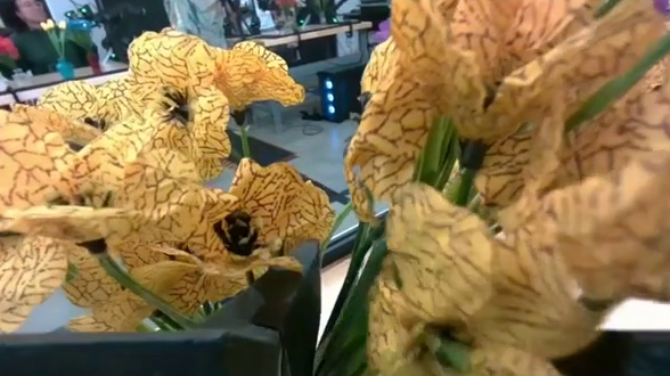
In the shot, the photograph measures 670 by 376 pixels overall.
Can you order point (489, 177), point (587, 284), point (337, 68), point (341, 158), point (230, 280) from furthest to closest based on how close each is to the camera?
1. point (337, 68)
2. point (341, 158)
3. point (230, 280)
4. point (489, 177)
5. point (587, 284)

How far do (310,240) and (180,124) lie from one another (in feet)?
0.159

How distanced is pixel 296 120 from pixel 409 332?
3822 millimetres

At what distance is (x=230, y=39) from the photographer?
3589 mm

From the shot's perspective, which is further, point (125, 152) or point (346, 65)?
point (346, 65)

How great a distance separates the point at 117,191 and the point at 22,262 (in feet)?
0.128

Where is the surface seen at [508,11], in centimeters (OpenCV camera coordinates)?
(3.7, -3.7, 7.9)

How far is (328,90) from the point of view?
3484 mm

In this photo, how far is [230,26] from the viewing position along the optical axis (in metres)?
3.548

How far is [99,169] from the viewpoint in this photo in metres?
0.091

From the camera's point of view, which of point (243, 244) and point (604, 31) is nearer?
point (604, 31)

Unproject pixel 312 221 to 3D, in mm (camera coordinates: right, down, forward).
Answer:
(-7, 11, 119)

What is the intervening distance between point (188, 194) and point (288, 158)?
2894 millimetres

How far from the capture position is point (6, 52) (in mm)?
2163

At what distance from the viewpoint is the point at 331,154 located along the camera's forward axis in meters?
2.972

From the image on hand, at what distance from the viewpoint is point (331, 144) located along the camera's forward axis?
317.1cm

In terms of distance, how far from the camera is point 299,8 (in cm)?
354.7
